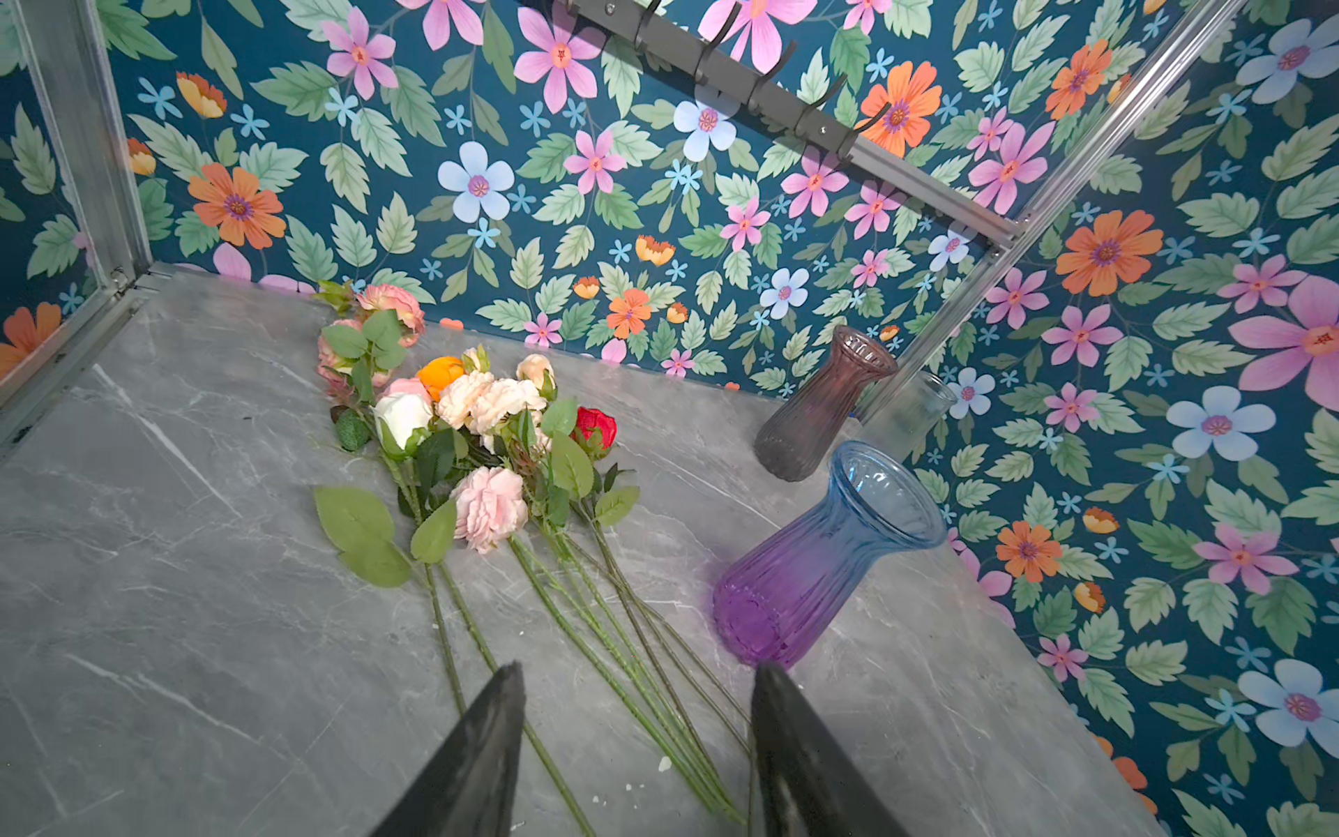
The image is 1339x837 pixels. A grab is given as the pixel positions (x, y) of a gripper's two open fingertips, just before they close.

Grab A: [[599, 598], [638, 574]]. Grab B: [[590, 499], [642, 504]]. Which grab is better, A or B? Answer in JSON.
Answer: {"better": "B", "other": "off_balance"}

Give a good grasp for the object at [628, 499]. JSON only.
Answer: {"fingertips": [[601, 489], [631, 521]]}

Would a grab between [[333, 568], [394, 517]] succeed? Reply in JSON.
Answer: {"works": true}

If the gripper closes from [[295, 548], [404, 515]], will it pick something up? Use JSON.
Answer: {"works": true}

